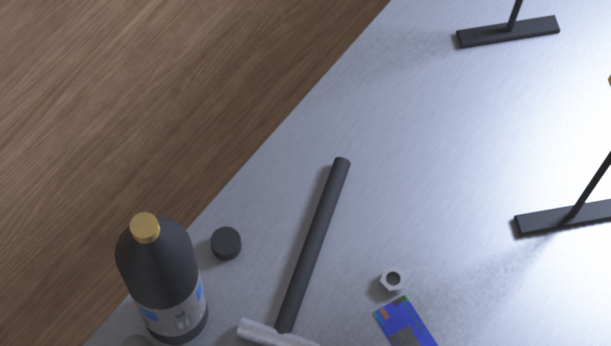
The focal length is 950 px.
The scene depth at the bottle at [163, 277] is 3 feet.
From the viewpoint of this photo, the hammer at [300, 270] is 4 feet away.
In this image, the depth of the cap at [225, 243] is roughly 4 feet.
In camera coordinates, the spot at pixel [450, 277] has a depth of 4 feet.
Measured from the camera, the farther of the spot at pixel [102, 0] and the spot at pixel [119, 285] is the spot at pixel [102, 0].
The direct distance between the spot at pixel [450, 277] and the cap at [225, 243] works out to 1 foot.
Along the camera's viewing axis, the spot at pixel [110, 231] is 7 feet out.
